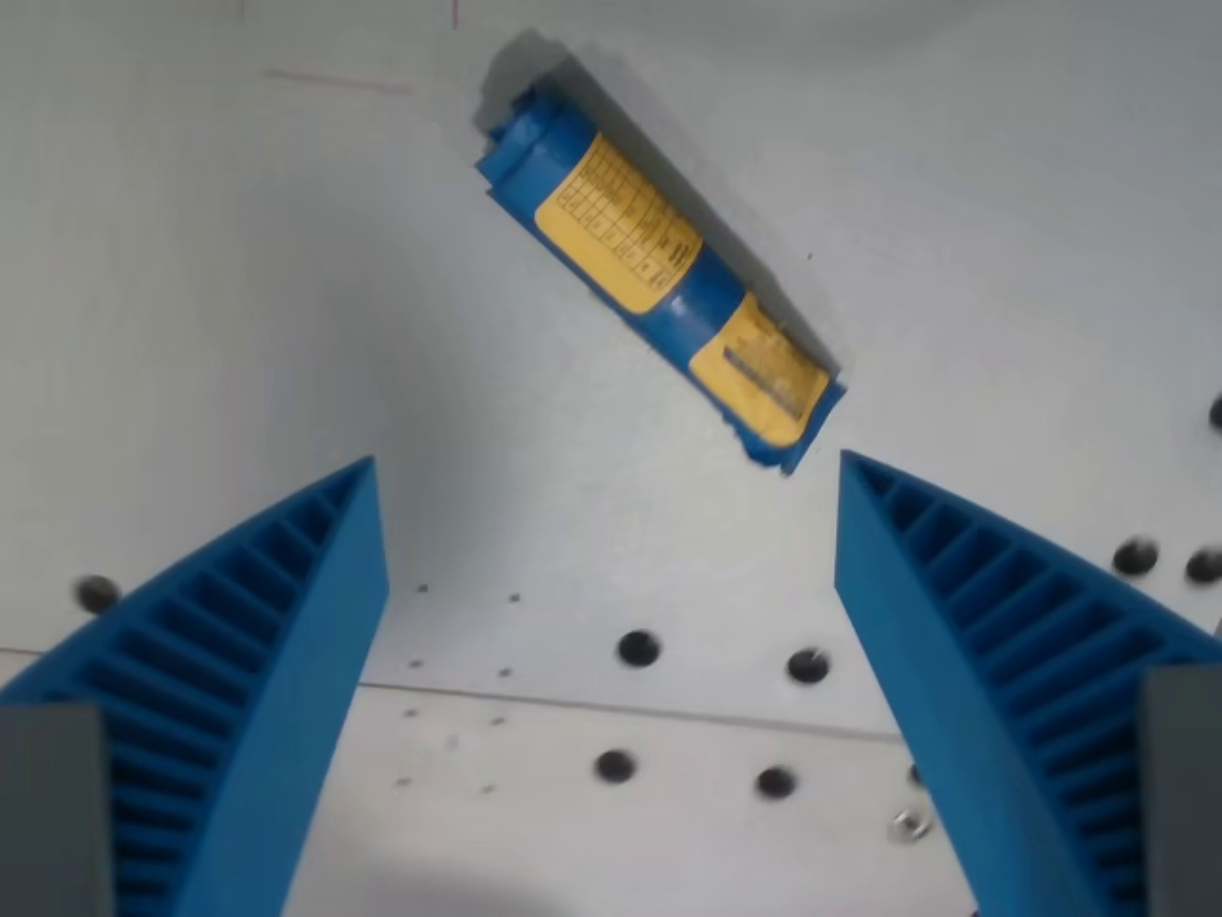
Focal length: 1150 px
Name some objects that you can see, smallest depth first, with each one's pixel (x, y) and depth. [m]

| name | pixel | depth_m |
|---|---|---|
| blue yellow cylindrical tube | [548, 165] | 0.350 |
| metal screw | [909, 826] | 0.501 |

